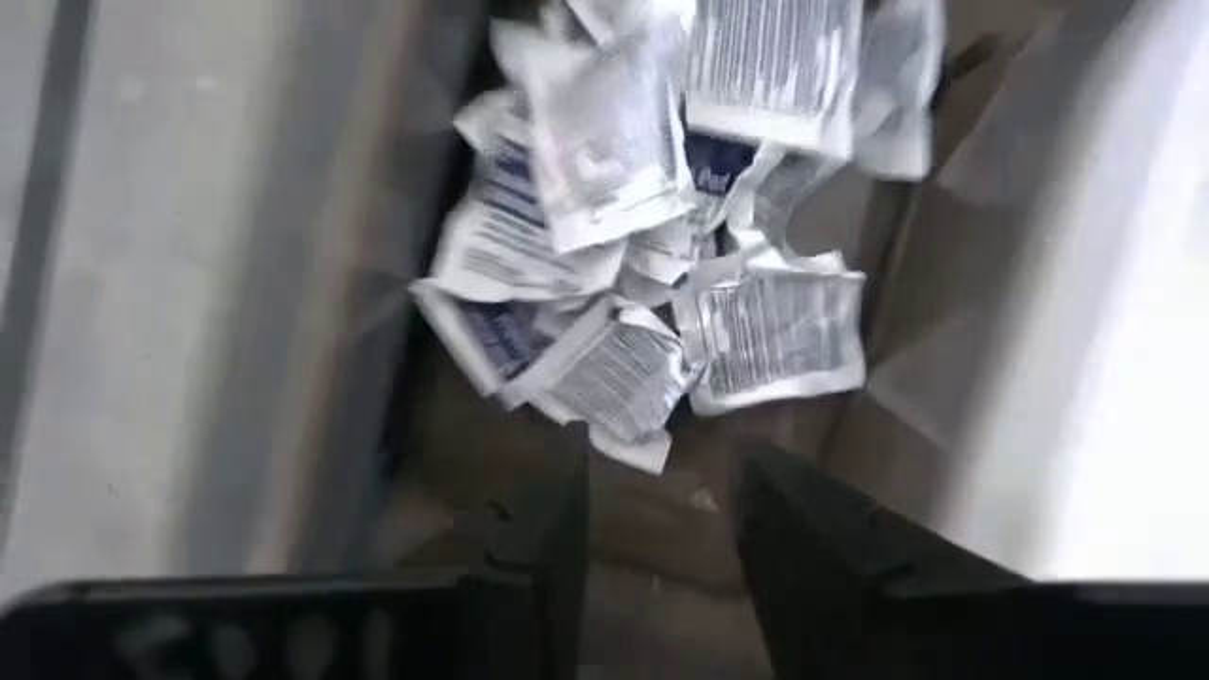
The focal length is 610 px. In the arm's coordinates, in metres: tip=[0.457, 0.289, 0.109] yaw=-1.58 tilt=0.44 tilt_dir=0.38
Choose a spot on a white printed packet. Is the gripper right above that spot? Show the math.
White printed packet: pixel (766, 308)
Going straight down, the gripper lands at: (686, 425)
Error right in the picture ≈ 0.022 m
Error up in the picture ≈ 0.031 m
Picture right, in the arm's axes = (cos(yaw), sin(yaw)) = (cos(-1.58), sin(-1.58)) = (-0.009, -1.000)
Picture up, in the arm's axes = (-sin(yaw), cos(yaw)) = (1.000, -0.009)
Move = error right × picture right + error up × picture up = 0.022 × (-0.009, -1.000) + 0.031 × (1.000, -0.009) = (0.031, -0.022) m
Target = tip + move = (0.457, 0.289) + (0.031, -0.022) = (0.488, 0.267) m
Distance to move = √(0.031² + (-0.022)²) = 0.038 m
Lined up (within 0.02 m)? 0.038 ≥ 0.02, so no
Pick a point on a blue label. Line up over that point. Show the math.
Blue label: pixel (720, 159)
Going straight down, the gripper lands at: (686, 425)
Error right in the picture ≈ 0.010 m
Error up in the picture ≈ 0.065 m
Picture right, in the arm's axes = (cos(yaw), sin(yaw)) = (cos(-1.58), sin(-1.58)) = (-0.009, -1.000)
Picture up, in the arm's axes = (-sin(yaw), cos(yaw)) = (1.000, -0.009)
Move = error right × picture right + error up × picture up = 0.010 × (-0.009, -1.000) + 0.065 × (1.000, -0.009) = (0.065, -0.011) m
Target = tip + move = (0.457, 0.289) + (0.065, -0.011) = (0.522, 0.278) m
Distance to move = √(0.065² + (-0.011)²) = 0.066 m
Already lined up (within 0.02 m)? 0.066 ≥ 0.02, so no
